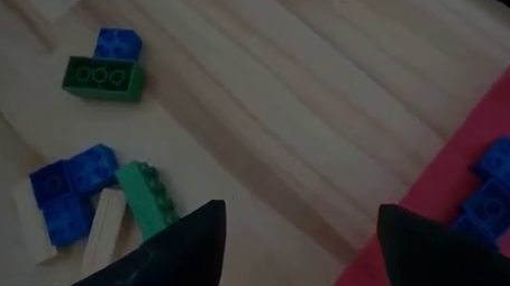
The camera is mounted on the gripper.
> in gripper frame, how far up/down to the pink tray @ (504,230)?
down by 8.4cm
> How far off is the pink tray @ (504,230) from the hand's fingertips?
21.2cm
